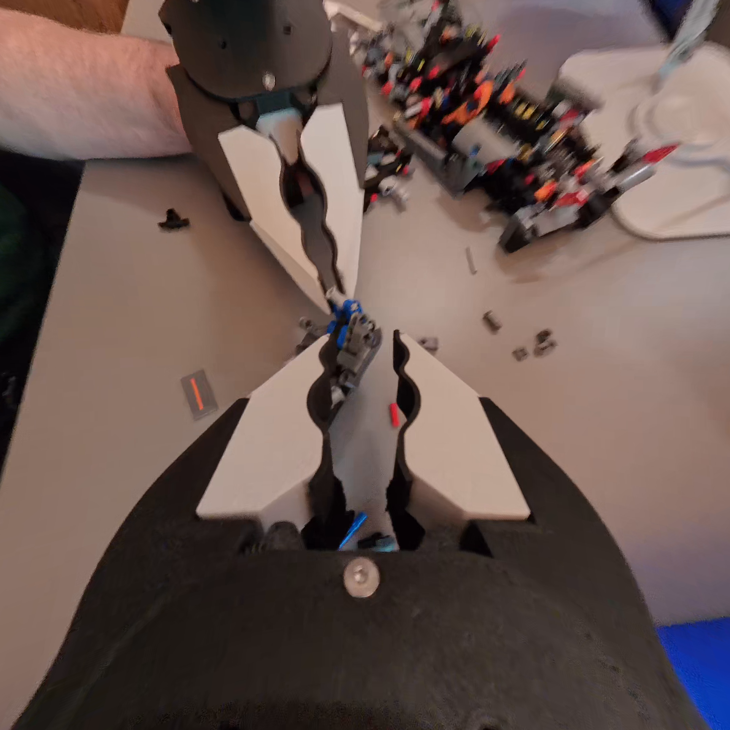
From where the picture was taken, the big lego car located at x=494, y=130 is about 223 millimeters away.
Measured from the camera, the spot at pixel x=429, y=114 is 274 millimeters away.
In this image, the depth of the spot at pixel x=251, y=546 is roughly 60 millimeters.
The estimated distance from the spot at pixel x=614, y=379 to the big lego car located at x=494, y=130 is 197 millimeters.
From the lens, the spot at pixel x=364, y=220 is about 257 millimeters away.
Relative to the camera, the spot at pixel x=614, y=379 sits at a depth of 212 millimeters.
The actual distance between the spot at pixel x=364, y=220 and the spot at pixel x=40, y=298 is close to 280 millimeters.
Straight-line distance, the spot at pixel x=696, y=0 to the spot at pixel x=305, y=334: 415 millimeters.
